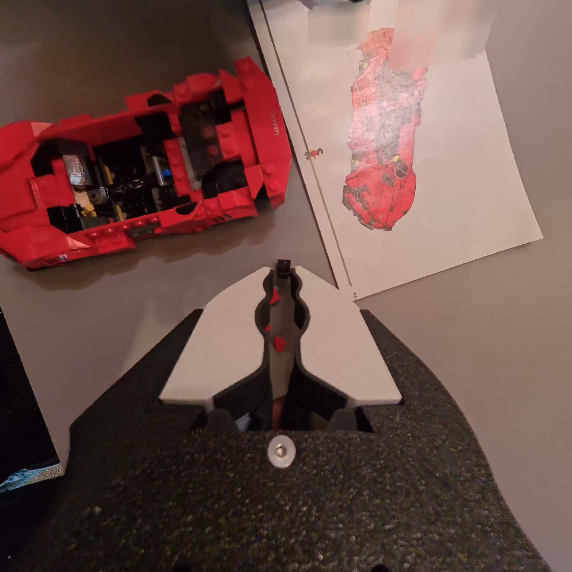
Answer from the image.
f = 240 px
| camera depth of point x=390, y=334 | 8.5 cm |
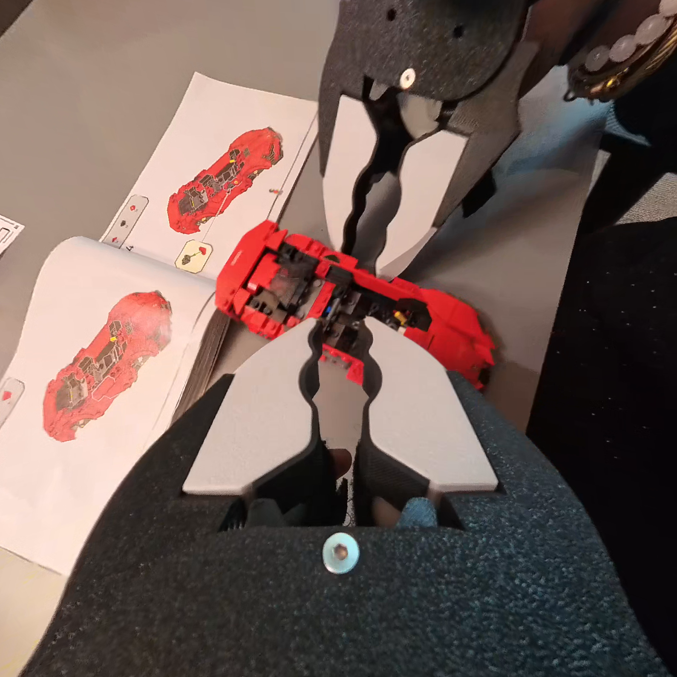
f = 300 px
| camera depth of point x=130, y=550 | 5.4 cm |
